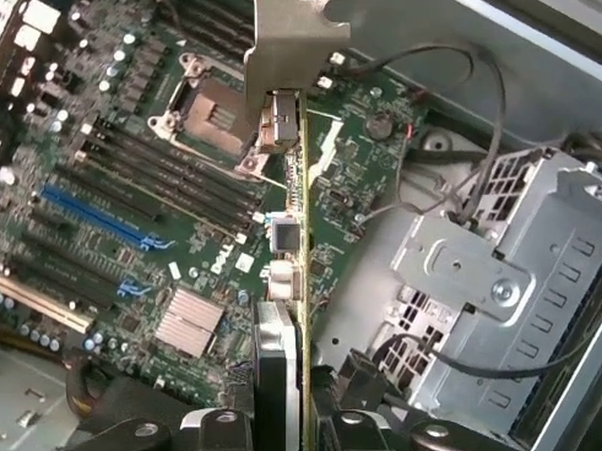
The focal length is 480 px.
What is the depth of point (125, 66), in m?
0.381
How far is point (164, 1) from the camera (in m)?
0.375
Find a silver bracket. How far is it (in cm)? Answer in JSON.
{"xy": [443, 259], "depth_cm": 31.2}
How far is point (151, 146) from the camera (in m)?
0.381
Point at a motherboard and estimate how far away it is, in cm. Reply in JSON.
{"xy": [126, 245], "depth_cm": 39.0}
